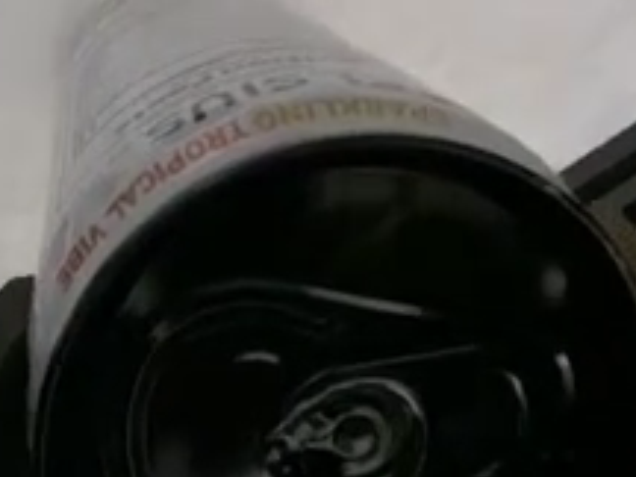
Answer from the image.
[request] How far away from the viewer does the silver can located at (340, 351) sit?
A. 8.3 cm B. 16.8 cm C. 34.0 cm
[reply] A. 8.3 cm
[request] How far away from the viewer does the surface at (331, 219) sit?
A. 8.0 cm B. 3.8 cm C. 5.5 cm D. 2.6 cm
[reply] A. 8.0 cm
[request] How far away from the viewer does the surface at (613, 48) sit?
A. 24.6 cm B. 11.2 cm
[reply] A. 24.6 cm
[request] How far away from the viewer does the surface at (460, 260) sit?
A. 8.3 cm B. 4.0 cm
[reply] A. 8.3 cm
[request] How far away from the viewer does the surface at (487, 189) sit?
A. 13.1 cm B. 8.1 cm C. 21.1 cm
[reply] B. 8.1 cm
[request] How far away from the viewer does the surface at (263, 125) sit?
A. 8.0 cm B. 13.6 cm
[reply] A. 8.0 cm
